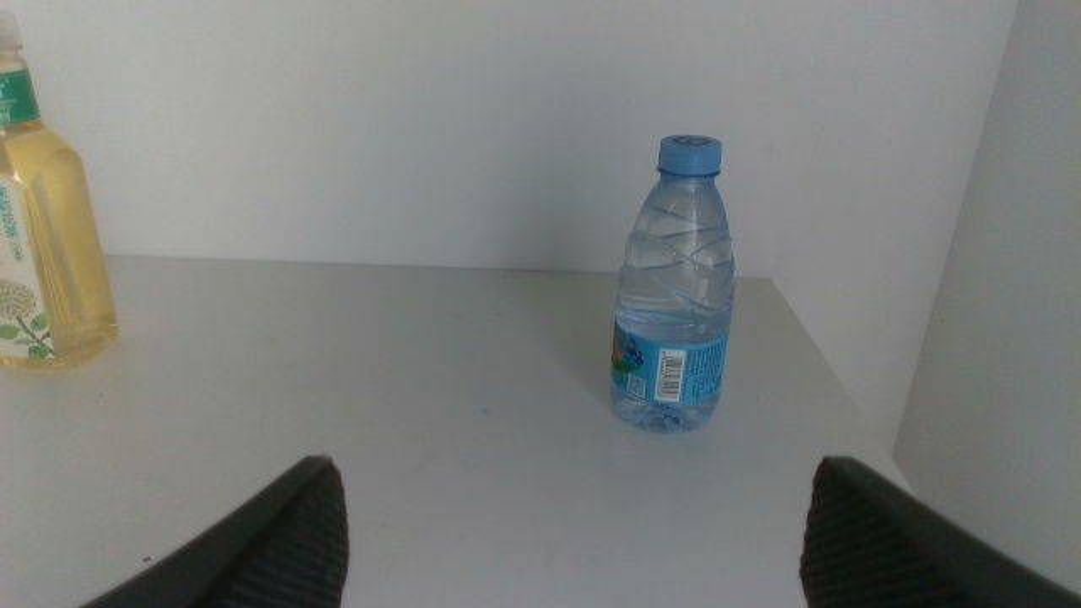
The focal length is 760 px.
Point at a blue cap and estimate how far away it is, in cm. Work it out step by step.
Location: (688, 154)
Edges: (659, 152), (719, 158)
Size in pixels = sqrt((719 - 659)**2 + (158 - 152)**2) = 60 px
True size ~ 3.1 cm
Distance = focal length * true size / size in pixels = 760 * 3.1 / 60 = 39.3 cm
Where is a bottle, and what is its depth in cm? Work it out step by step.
Location: (678, 272)
Edges: (658, 431), (695, 135)
Size in pixels = sqrt((695 - 658)**2 + (431 - 135)**2) = 298 px
True size ~ 16.8 cm
Distance = focal length * true size / size in pixels = 760 * 16.8 / 298 = 42.8 cm
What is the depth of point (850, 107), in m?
0.599
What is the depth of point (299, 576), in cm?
9.8
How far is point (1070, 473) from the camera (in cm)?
51.1
